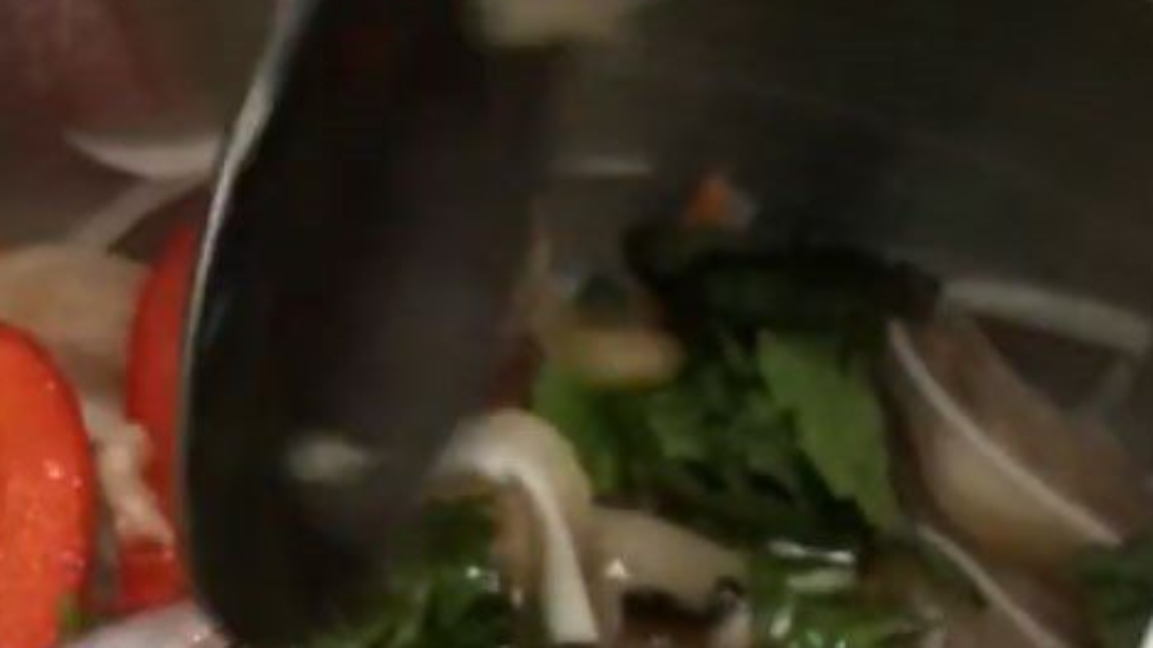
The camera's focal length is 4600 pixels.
estimated depth of point (612, 595): 20.7 inches
lens-to-sliced red onion seen at (1058, 314) distance: 21.4 inches
the sliced red onion seen at (1058, 314) → the red bell pepper slice seen at (158, 415) length: 4.2 inches
3D distance between the shredded white vegetable seen at (545, 498) and point (947, 296): 2.3 inches
the shredded white vegetable seen at (545, 498) depth estimate: 20.3 inches
deeper object, point (353, 375) vs point (863, 112): Point (863, 112)
the red bell pepper slice seen at (158, 415) depth from viewpoint: 20.5 inches
distance from camera to point (947, 296): 21.3 inches
